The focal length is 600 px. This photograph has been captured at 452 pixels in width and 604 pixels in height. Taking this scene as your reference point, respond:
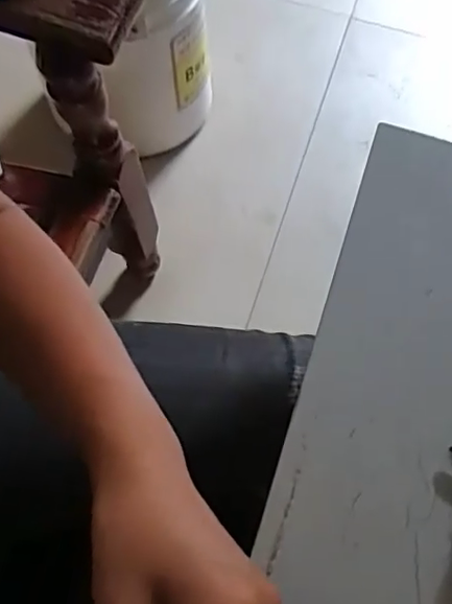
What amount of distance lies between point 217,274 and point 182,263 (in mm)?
63

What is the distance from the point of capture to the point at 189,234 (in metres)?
1.042

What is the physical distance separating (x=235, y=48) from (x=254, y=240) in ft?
1.482

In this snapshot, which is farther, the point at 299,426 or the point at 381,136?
the point at 381,136

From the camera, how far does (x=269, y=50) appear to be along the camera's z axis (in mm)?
1226

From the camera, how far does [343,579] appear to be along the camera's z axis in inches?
11.29

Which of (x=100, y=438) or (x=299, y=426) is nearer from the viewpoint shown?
(x=100, y=438)

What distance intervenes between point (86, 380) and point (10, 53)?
101.1 cm

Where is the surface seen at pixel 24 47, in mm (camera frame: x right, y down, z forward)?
(-340, -437, 1091)

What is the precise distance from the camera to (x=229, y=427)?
0.456 m

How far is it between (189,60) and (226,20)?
0.298 meters

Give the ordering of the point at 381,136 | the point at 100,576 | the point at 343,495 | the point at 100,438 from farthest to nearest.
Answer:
the point at 381,136 → the point at 343,495 → the point at 100,438 → the point at 100,576

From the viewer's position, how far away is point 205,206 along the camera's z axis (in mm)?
1022

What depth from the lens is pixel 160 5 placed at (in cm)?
83.4

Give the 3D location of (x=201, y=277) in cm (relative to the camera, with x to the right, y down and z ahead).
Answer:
(-3.7, -4.2, 105.7)

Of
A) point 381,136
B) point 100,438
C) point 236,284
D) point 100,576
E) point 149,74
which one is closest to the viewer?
point 100,576

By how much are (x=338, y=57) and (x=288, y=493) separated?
1090 millimetres

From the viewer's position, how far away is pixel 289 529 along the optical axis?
0.985 ft

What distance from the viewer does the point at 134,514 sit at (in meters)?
0.237

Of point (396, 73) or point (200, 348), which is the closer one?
point (200, 348)

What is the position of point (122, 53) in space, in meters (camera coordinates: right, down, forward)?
(-0.142, -0.353, 0.886)

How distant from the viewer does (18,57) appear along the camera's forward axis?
44.37 inches

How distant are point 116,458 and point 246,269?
2.638ft
